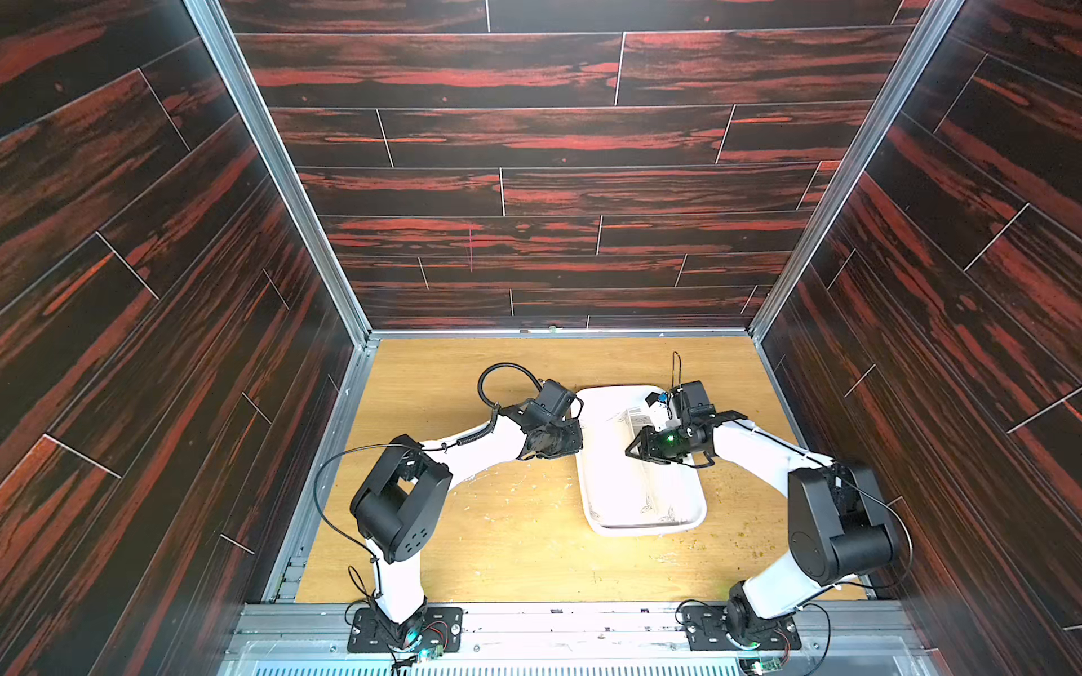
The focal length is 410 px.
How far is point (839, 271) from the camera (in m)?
0.920
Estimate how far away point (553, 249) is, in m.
1.025
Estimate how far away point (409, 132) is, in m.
0.818
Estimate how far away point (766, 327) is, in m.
1.216
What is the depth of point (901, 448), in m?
0.760
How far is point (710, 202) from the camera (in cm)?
93.3
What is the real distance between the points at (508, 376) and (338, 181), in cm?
56.4
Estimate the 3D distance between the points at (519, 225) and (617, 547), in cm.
74.7
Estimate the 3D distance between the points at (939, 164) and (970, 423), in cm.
43.0
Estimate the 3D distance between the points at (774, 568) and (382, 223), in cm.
103.2
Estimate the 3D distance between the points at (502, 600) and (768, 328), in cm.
102.9
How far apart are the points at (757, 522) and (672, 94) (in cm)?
87.0
